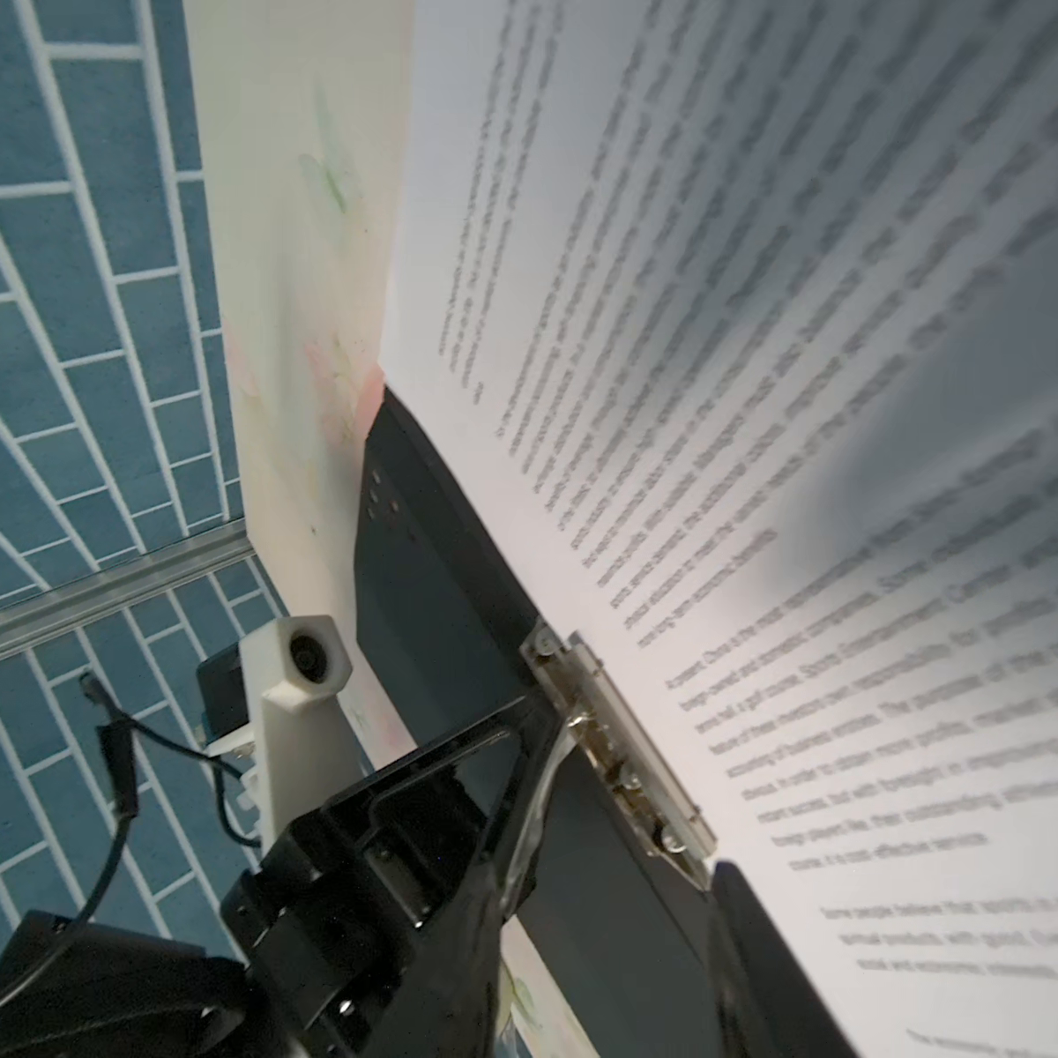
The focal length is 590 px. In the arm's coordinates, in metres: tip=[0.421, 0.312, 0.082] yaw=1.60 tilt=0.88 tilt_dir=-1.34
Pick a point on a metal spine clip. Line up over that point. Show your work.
Metal spine clip: pixel (614, 761)
Where the gripper would land: (800, 689)
Gap right in the image ≈ -0.048 m
Gap up in the image ≈ -0.066 m
Image right, in the arm's axes = (cos(yaw), sin(yaw)) = (cos(1.60), sin(1.60)) = (-0.029, 1.000)
Image up, in the arm's axes = (-sin(yaw), cos(yaw)) = (-1.000, -0.029)
Move = gap right × image right + gap up × image up = -0.048 × (-0.029, 1.000) + (-0.066) × (-1.000, -0.029) = (0.067, -0.046) m
Goal = tip + move = (0.421, 0.312) + (0.067, -0.046) = (0.488, 0.266) m
Length of the move = √(0.067² + (-0.046)²) = 0.081 m
Lined up already (within 0.02 m)? 0.081 ≥ 0.02, so no
